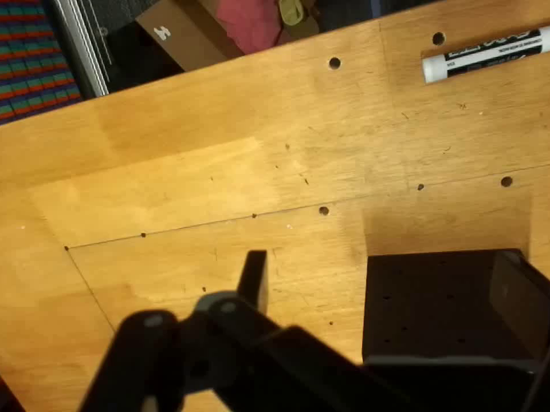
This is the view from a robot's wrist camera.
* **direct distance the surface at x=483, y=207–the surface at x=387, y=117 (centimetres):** 12
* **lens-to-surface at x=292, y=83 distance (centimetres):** 35
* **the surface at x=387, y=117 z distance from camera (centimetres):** 34
